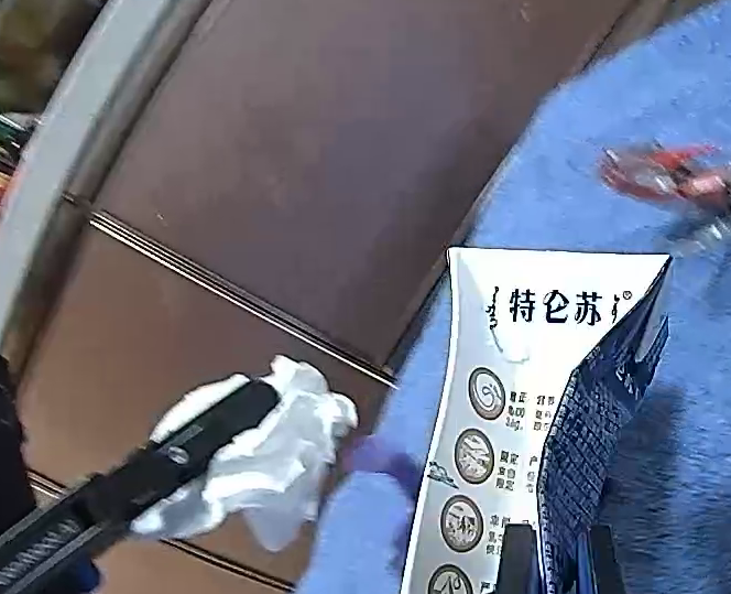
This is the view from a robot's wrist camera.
What's the 3D distance pixel 85,359 to pixel 164,495?
43.2cm.

What's the 3D distance pixel 280,345 to pixel 557,421?
51.7cm.

What's the 3D distance pixel 567,160 to pixel 35,453?
55.6cm.

Measured from the camera, is pixel 35,453 farther than pixel 567,160?
Yep.

Please determine whether pixel 164,495 is closer to the camera than pixel 280,345.
Yep.

Which one is more distant from the lens: pixel 557,421 or pixel 85,359?
Pixel 85,359.

